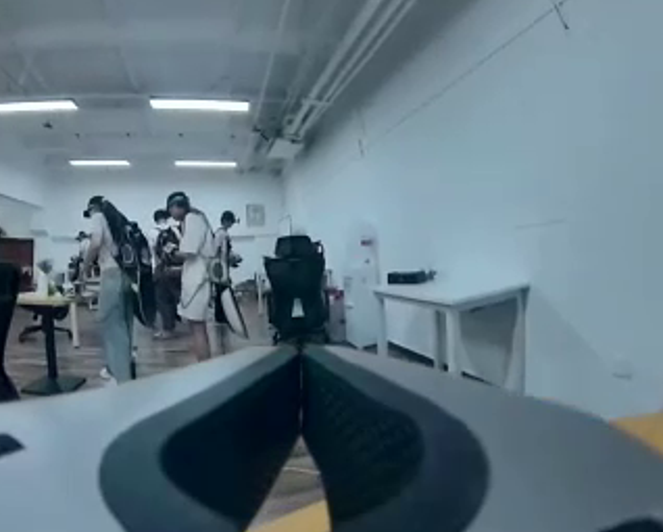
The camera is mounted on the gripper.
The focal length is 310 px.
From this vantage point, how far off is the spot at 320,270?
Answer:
about 2.6 m
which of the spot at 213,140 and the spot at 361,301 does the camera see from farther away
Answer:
the spot at 213,140
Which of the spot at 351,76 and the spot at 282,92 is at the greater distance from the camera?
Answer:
the spot at 282,92
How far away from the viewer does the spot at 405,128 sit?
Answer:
about 2.4 m
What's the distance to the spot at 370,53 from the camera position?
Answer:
about 2.2 m
